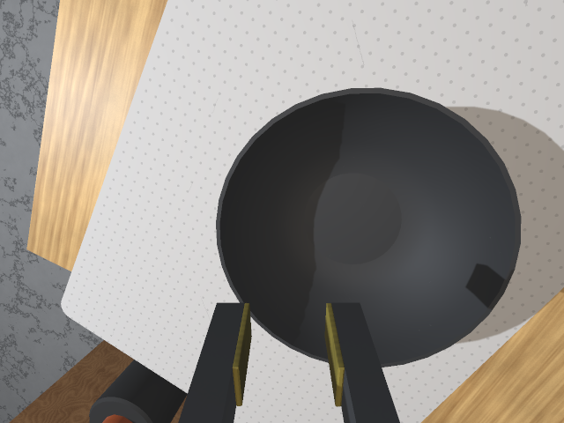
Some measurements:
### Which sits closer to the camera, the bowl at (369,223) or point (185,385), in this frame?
The bowl at (369,223) is in front.

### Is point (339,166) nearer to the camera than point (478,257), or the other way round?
Pretty sure it's point (478,257).

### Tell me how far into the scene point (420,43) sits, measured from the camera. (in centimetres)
Roughly 21.4 cm.

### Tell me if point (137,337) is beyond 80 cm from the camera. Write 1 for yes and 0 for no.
0

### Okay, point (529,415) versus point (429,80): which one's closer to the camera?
Point (429,80) is in front.

